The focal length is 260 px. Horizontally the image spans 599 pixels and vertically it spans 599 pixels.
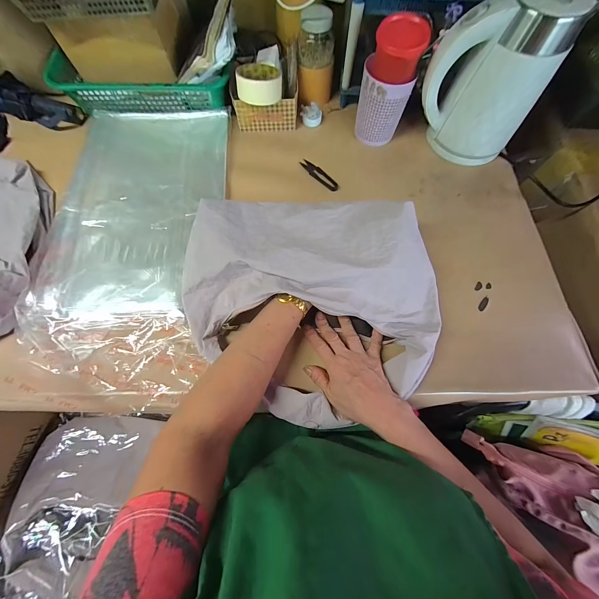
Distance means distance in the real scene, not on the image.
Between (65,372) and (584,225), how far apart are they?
3.138 ft

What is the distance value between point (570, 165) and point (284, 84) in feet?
2.129

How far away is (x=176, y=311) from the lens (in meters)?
0.407

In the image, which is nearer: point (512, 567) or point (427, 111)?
point (512, 567)

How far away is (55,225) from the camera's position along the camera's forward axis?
464 mm

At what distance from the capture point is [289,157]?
0.534 m

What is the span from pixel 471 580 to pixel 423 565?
0.095 ft

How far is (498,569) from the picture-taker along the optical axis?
17.7cm

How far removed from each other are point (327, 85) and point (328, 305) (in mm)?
517

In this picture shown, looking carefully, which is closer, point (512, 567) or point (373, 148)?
point (512, 567)

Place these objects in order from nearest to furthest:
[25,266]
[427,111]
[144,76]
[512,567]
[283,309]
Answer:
[512,567] → [283,309] → [25,266] → [427,111] → [144,76]

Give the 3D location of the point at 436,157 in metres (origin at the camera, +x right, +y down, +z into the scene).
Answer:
(0.280, -0.292, 0.542)

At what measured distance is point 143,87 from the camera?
50.1 cm

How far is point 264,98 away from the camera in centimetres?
50.8

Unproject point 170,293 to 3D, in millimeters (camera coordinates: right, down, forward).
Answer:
(-202, -9, 415)

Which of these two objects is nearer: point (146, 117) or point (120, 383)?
point (120, 383)

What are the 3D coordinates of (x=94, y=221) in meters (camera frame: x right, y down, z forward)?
(-0.342, -0.129, 0.439)

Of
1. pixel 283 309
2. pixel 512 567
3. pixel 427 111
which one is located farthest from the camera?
pixel 427 111

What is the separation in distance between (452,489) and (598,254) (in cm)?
58.4

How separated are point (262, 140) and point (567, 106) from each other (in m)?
0.677

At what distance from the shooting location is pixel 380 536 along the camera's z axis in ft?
0.614

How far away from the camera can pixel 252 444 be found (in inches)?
14.67

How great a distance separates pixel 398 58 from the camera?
414 mm
